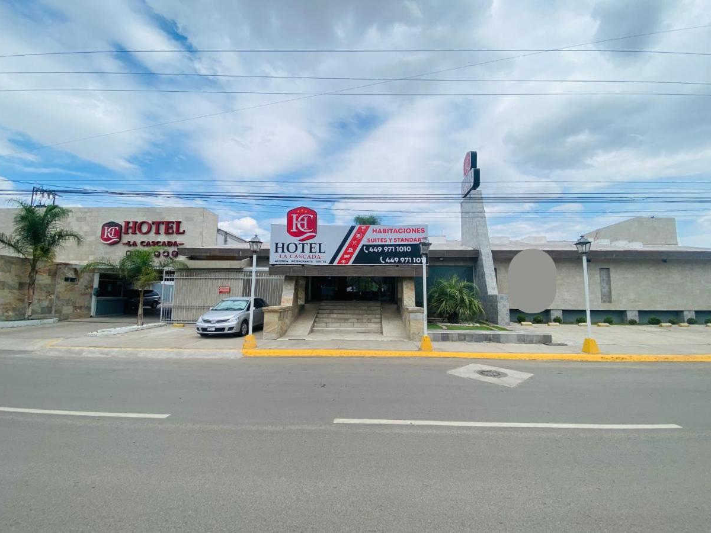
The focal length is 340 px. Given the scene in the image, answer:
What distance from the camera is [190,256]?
60.5ft

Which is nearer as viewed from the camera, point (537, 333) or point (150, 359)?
point (150, 359)

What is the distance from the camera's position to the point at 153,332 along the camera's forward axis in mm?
14680

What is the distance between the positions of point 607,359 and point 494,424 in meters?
7.07

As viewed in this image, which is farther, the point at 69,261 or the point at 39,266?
the point at 69,261

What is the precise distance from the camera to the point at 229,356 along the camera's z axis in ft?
32.8

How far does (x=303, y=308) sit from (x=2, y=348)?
10.2 meters

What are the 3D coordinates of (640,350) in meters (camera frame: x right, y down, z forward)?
(8.69, 2.57, 10.29)

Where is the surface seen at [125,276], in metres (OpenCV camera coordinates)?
(-10.86, 0.46, 16.60)

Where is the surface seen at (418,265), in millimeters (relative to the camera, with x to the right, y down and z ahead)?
(2543, -58, 13942)

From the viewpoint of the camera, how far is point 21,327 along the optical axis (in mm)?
15897

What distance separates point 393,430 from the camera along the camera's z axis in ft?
14.4

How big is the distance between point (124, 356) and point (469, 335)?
10.8 meters

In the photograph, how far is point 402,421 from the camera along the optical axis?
4.69m

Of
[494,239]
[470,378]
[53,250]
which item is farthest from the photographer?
[494,239]

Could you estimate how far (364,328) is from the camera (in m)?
14.2

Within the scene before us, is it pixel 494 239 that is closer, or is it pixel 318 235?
pixel 318 235

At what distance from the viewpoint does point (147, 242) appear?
22126 millimetres

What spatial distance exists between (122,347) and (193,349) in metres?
2.27

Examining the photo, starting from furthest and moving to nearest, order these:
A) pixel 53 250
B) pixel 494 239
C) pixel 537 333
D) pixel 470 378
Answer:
pixel 494 239, pixel 53 250, pixel 537 333, pixel 470 378

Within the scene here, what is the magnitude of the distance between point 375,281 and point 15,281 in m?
17.1

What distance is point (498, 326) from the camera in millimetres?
15169

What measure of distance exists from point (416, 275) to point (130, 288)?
2085 centimetres
